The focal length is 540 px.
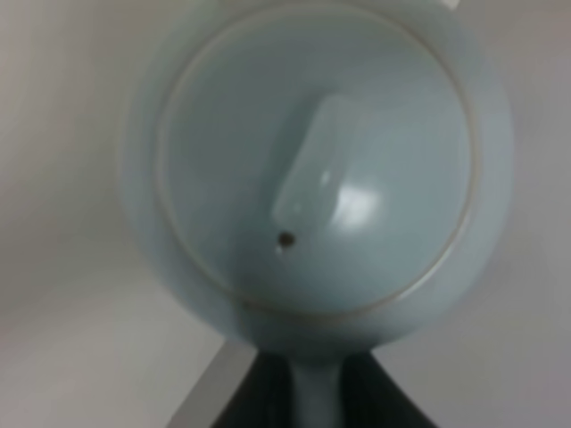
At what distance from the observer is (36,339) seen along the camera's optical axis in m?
0.237

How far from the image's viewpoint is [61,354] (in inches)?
9.55

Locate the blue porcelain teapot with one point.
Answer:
(318, 170)

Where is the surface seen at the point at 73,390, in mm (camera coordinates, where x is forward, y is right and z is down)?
(245, -96, 78)

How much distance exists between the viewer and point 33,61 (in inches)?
6.27

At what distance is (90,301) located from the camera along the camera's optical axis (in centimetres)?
23.4

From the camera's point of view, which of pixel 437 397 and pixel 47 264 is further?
pixel 437 397

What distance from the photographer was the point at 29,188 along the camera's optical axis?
186mm

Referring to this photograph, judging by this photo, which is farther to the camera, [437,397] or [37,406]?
[437,397]

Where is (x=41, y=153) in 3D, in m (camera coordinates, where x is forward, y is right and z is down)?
(0.180, -0.081, -0.020)

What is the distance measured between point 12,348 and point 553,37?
11.10 inches

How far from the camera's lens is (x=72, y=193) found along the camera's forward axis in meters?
0.199

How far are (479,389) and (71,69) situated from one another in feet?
0.770

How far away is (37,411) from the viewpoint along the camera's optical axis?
0.244 metres

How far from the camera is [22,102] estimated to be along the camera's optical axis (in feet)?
0.542

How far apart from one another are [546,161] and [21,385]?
26.3 centimetres

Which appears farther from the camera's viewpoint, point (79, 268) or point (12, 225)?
point (79, 268)

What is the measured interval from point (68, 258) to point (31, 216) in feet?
0.096
